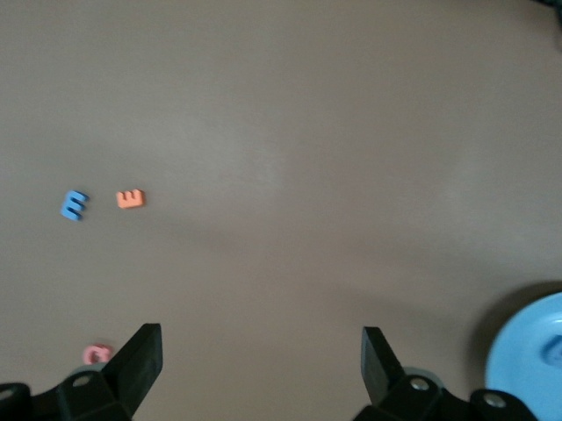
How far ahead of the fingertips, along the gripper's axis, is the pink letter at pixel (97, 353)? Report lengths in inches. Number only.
10.8
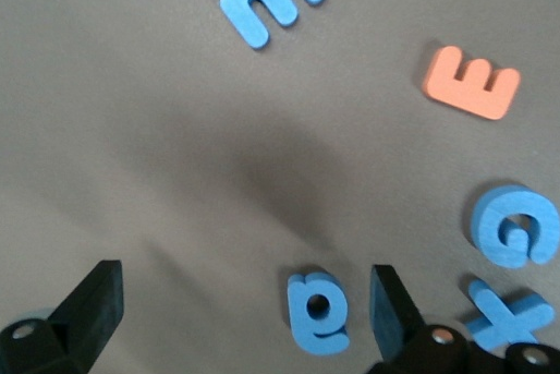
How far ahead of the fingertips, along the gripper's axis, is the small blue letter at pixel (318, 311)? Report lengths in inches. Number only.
0.5
